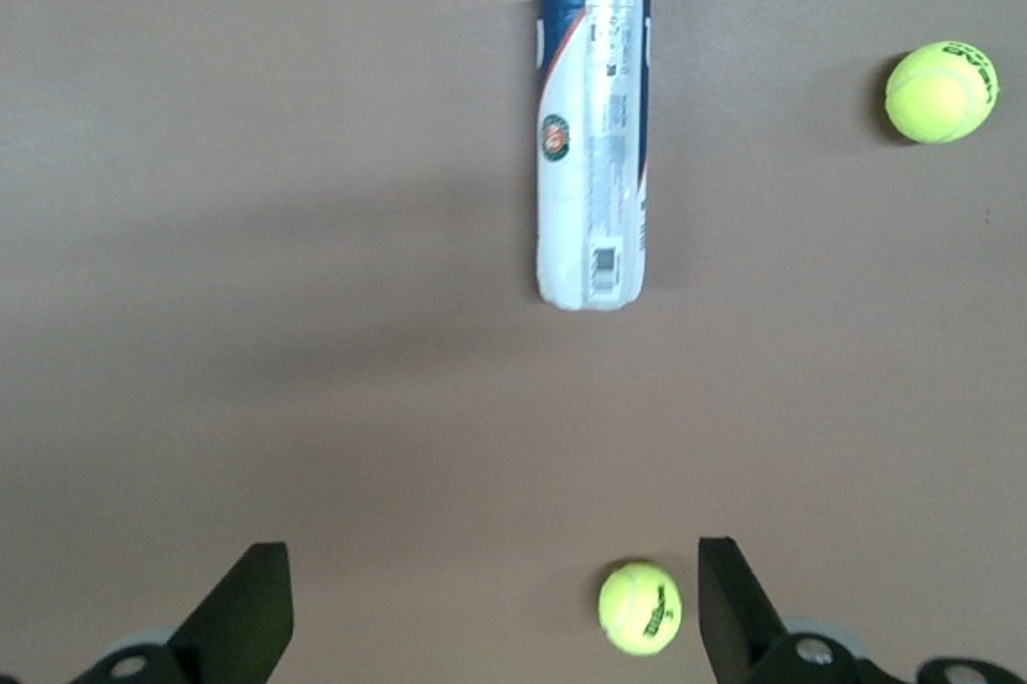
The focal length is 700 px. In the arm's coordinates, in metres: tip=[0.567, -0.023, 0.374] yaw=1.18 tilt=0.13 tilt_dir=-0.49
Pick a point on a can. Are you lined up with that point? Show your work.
Can: pixel (595, 24)
Spot straight below the gripper: (527, 254)
Offset right in the image ≈ 0.044 m
Offset up in the image ≈ 0.155 m
Image right, in the arm's axes = (cos(yaw), sin(yaw)) = (cos(1.18), sin(1.18)) = (0.381, 0.925)
Image up, in the arm's axes = (-sin(yaw), cos(yaw)) = (-0.925, 0.381)
Move = offset right * image right + offset up * image up = 0.044 * (0.381, 0.925) + 0.155 * (-0.925, 0.381) = (-0.127, 0.100) m
Goal = tip + move = (0.567, -0.023) + (-0.127, 0.100) = (0.440, 0.077) m
Length of the move = sqrt((-0.127)^2 + 0.100^2) = 0.162 m
Lined up (within 0.02 m)? 0.162 >= 0.02, so no
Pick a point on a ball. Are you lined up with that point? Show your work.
Ball: pixel (941, 92)
Spot straight below the gripper: (527, 254)
Offset right in the image ≈ 0.269 m
Offset up in the image ≈ 0.113 m
Image right, in the arm's axes = (cos(yaw), sin(yaw)) = (cos(1.18), sin(1.18)) = (0.381, 0.925)
Image up, in the arm's axes = (-sin(yaw), cos(yaw)) = (-0.925, 0.381)
Move = offset right * image right + offset up * image up = 0.269 * (0.381, 0.925) + 0.113 * (-0.925, 0.381) = (-0.002, 0.292) m
Goal = tip + move = (0.567, -0.023) + (-0.002, 0.292) = (0.565, 0.269) m
Length of the move = sqrt((-0.002)^2 + 0.292^2) = 0.292 m
Lined up (within 0.02 m)? 0.292 >= 0.02, so no
